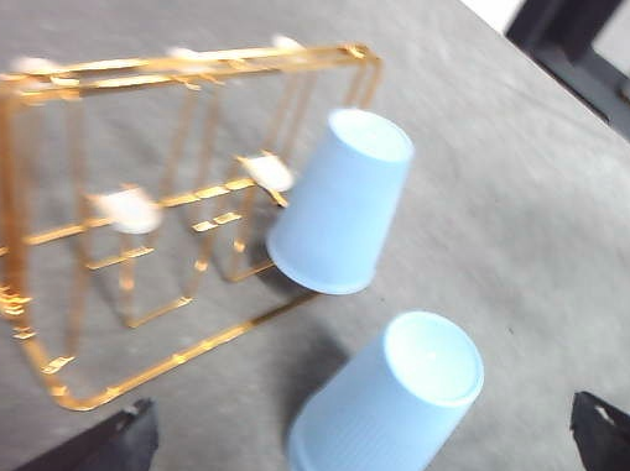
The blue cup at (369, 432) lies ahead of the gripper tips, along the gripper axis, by 140 millimetres.
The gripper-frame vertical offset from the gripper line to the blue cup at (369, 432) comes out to 106 millimetres down.
